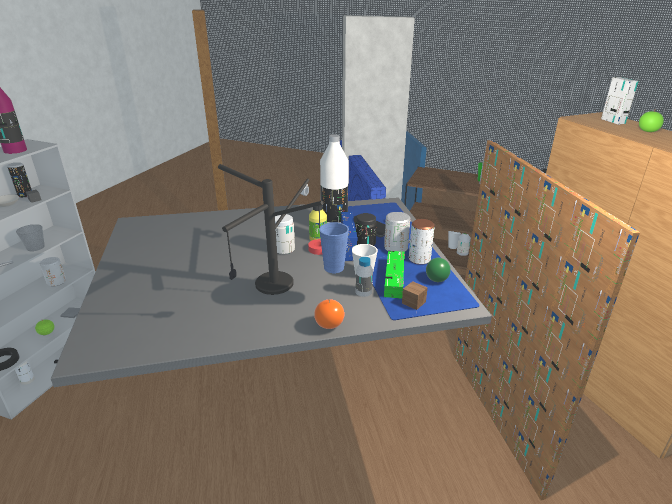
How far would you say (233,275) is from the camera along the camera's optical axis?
1143 mm

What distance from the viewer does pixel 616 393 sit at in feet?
6.364

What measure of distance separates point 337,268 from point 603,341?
4.608ft

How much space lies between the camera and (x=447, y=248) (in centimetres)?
281.0

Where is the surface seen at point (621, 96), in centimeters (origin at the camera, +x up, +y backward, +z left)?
(61.5, -182.4, -112.8)

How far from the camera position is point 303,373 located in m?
2.251

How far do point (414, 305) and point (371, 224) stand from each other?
33.7 cm

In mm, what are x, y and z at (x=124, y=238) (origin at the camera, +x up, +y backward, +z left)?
(42, -1546, 655)

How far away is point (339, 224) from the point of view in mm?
1175

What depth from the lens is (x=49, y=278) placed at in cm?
214.9

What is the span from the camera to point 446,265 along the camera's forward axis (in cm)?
128.7

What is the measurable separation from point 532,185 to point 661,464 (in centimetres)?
124.4

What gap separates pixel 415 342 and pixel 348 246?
1.198 metres

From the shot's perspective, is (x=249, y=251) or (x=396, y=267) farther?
(x=249, y=251)

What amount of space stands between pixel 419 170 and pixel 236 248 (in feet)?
4.920

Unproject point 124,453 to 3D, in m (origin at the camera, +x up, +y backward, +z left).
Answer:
(-0.768, -1.894, 0.802)

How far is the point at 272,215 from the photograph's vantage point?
3.950 feet

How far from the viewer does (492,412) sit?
6.513 feet

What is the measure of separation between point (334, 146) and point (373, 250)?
35.1 cm
